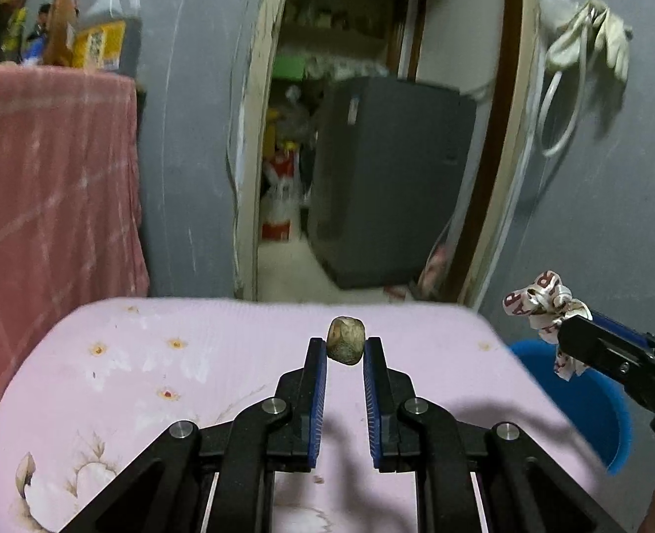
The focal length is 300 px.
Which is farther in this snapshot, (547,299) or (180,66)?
(180,66)

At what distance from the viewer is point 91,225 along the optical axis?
1.035ft

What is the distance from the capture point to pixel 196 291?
0.683m

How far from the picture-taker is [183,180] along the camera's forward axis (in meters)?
0.557

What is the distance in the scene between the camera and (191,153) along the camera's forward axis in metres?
0.536

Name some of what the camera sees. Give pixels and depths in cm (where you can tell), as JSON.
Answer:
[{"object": "pink tablecloth", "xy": [192, 382], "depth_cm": 19.0}, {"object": "grey appliance", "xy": [389, 179], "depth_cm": 105.1}, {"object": "blue basin", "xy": [582, 402], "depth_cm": 33.7}, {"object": "small brownish crumpled scrap", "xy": [346, 346], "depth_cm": 11.7}, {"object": "hose", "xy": [582, 65]}]

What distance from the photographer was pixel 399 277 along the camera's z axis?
4.249 ft

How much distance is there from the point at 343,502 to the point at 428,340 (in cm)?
17.2

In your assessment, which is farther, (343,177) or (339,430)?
(343,177)

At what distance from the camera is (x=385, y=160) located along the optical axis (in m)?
1.011

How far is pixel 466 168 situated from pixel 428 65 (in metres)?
0.748

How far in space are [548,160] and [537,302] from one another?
35.14 inches

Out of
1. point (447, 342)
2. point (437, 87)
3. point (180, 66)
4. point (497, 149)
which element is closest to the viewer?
point (447, 342)

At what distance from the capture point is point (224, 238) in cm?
64.5

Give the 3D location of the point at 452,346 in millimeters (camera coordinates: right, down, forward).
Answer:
(114, 73, 255)

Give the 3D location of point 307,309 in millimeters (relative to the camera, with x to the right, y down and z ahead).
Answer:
(-20, 42, 296)

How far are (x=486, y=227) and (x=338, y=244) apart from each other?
564mm

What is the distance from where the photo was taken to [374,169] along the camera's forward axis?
1.019 meters
